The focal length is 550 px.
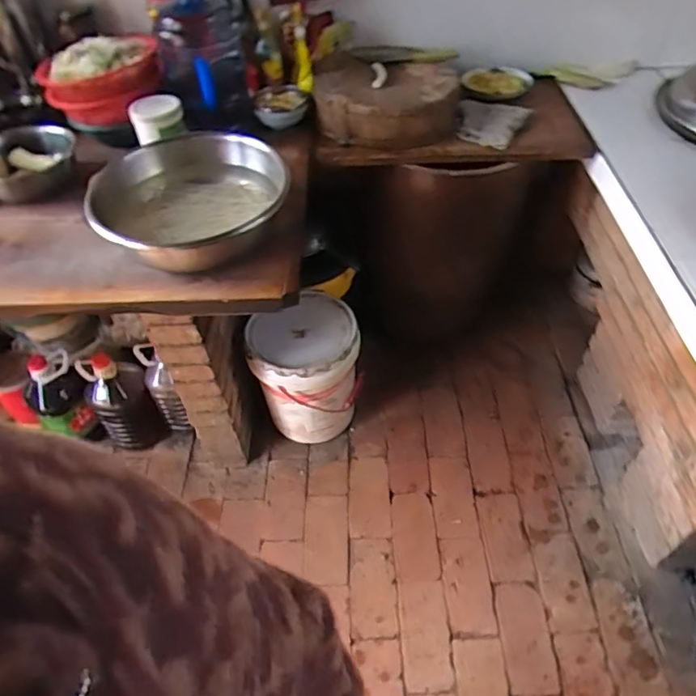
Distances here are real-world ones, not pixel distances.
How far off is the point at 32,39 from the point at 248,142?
26.73 inches

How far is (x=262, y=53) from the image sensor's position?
1.324 m

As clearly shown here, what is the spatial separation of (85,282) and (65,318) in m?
0.465

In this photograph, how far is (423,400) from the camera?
1.557 m

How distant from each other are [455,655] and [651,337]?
0.800 metres

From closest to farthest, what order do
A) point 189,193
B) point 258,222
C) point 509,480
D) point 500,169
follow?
point 258,222
point 189,193
point 500,169
point 509,480

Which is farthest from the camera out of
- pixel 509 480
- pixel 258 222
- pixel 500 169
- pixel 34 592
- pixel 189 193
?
pixel 509 480

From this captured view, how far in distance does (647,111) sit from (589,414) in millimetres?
777

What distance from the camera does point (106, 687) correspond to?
0.536 ft

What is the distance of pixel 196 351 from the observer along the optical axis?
1.153 metres

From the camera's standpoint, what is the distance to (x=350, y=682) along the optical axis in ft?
1.193

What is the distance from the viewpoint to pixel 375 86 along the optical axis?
1275 millimetres

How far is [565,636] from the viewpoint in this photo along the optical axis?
1.194 metres

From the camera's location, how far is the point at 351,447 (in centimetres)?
150.7

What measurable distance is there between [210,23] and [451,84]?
553 mm

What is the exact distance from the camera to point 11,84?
4.443 feet

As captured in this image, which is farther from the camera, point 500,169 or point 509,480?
point 509,480

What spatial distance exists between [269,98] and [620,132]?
2.724 feet

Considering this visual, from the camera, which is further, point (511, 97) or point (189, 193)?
point (511, 97)

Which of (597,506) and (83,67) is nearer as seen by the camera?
(83,67)

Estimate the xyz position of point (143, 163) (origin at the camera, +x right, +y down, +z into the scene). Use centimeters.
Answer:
(-40.1, -36.1, 108.5)

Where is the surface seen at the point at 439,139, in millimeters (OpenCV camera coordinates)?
(207, -471, 1248)

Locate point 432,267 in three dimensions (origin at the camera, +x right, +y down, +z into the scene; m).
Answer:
(0.216, -0.205, 1.410)
